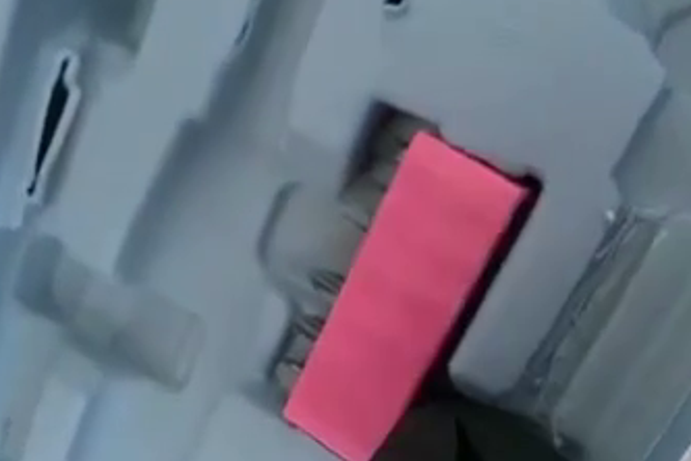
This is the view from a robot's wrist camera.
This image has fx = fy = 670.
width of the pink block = 1.7 centimetres
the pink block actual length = 4.8 centimetres
